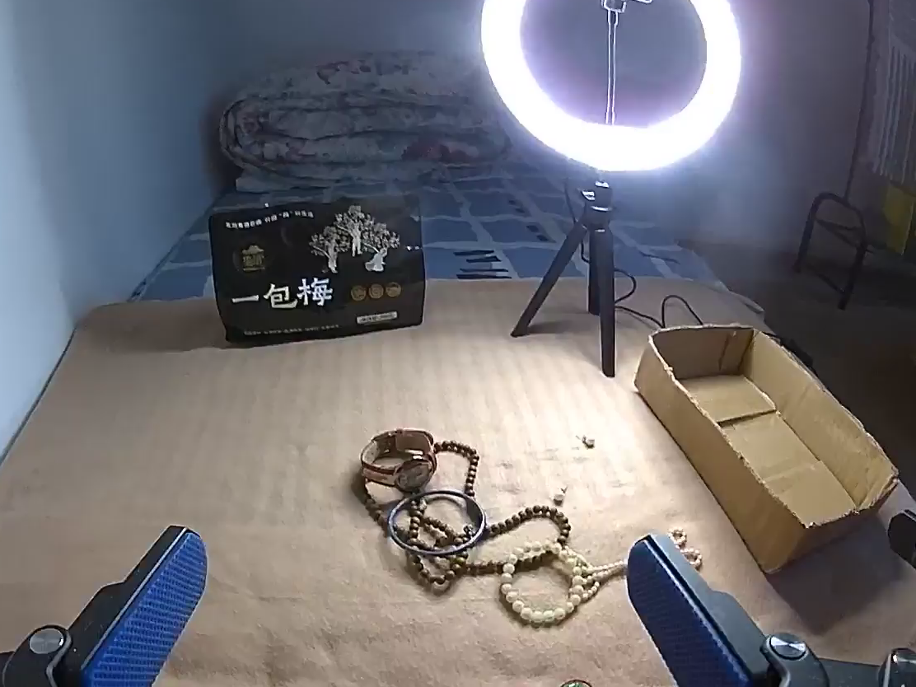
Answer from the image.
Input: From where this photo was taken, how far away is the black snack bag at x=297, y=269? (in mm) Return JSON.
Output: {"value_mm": 533}
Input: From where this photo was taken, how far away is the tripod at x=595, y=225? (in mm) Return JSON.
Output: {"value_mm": 484}
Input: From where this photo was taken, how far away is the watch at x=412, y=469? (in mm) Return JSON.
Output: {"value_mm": 382}
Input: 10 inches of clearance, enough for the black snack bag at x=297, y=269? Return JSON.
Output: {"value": true}
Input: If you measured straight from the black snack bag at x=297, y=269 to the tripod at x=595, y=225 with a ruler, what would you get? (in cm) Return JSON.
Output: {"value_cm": 32.1}
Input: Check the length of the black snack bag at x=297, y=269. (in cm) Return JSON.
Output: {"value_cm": 23.3}
